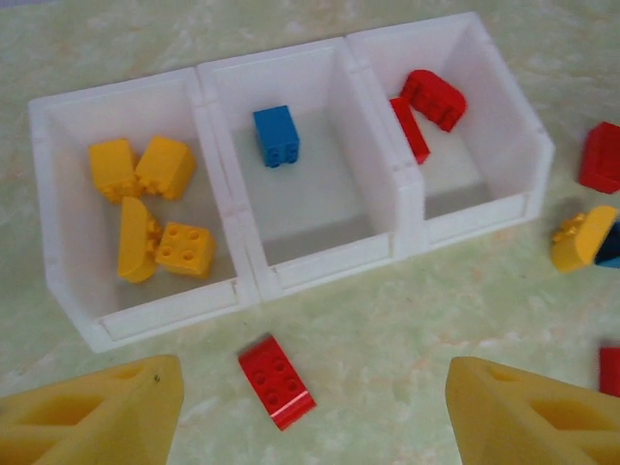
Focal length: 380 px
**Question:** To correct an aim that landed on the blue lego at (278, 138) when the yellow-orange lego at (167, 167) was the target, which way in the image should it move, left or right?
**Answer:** left

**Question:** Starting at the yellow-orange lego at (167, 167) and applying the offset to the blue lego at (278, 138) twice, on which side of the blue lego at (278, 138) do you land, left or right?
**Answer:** right

